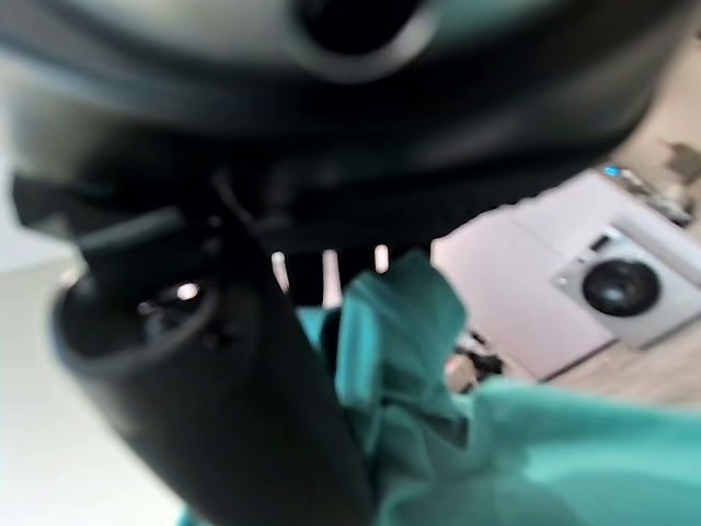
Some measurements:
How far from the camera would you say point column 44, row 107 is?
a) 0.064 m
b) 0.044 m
b)
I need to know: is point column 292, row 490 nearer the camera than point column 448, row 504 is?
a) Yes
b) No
a)
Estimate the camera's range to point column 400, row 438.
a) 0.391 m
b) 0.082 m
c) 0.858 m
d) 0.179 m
b)
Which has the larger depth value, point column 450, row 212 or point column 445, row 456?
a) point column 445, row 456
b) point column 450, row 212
a)
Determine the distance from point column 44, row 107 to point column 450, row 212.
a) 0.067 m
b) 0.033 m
a)
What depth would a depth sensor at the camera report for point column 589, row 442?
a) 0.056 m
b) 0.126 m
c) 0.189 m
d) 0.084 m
b)
